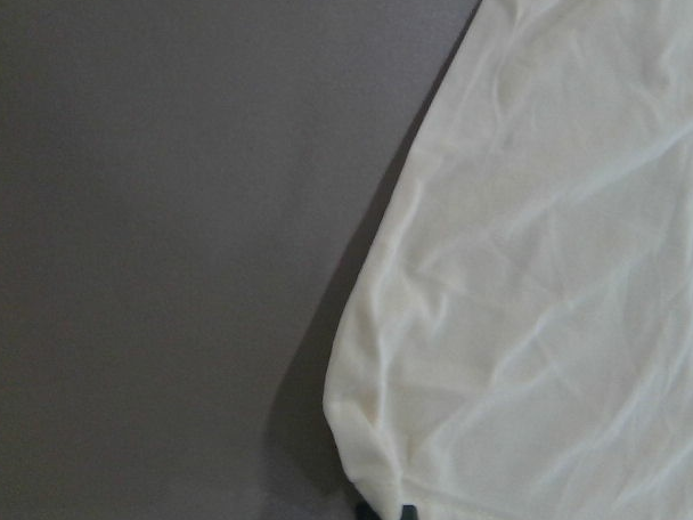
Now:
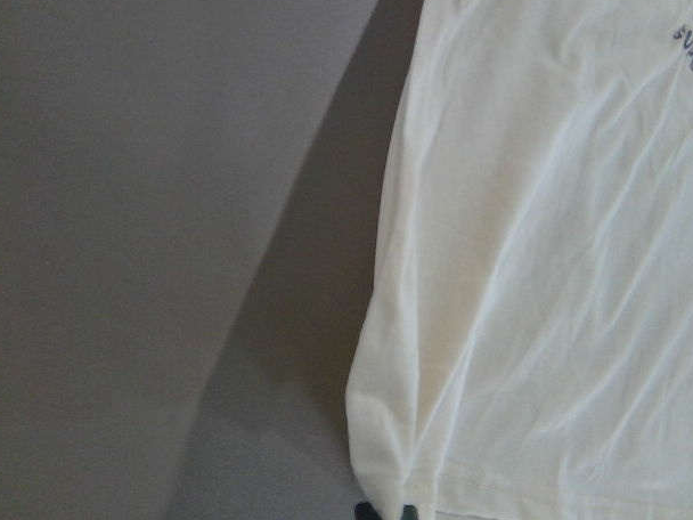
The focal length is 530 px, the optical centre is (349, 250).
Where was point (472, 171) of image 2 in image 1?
[562, 209]
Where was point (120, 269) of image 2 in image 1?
[185, 333]
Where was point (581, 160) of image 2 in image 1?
[676, 192]
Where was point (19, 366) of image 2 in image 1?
[74, 447]
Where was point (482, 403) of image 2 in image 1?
[572, 466]
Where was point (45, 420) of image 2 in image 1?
[100, 507]
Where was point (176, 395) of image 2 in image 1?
[244, 472]
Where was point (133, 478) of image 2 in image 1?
out of view
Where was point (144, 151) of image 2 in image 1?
[212, 199]
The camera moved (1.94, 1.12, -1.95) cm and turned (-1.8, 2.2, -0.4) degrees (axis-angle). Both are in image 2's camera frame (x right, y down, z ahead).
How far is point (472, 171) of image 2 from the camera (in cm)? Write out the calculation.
Same point in image 1: (562, 209)
Lens distortion: small
Without the rotation = (562, 209) rotated by (1.8, -2.2, 0.4) degrees = (540, 194)
Disparity in x = 540 - 472 = 68 px
Pixels from centre = 540 - 349 = 191 px
Depth = (focal length * move right - pixels from centre * move ahead) / disparity = (530 * 1.94 - 191 * (-1.95)) / 68 = (1028.2 - (-372.45)) / 68 = 1400.65 / 68 = 20.6 cm
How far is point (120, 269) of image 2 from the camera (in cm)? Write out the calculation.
Same point in image 1: (185, 333)
Lens distortion: small
Without the rotation = (185, 333) rotated by (1.8, -2.2, 0.4) degrees = (163, 316)
Disparity in y = 316 - 269 = 47 px
Pixels from centre = 316 - 250 = 66 px
Depth = (focal length * move down - pixels from centre * move ahead) / disparity = (530 * 1.12 - 66 * (-1.95)) / 47 = (593.6 - (-128.7)) / 47 = 722.3 / 47 = 15.4 cm
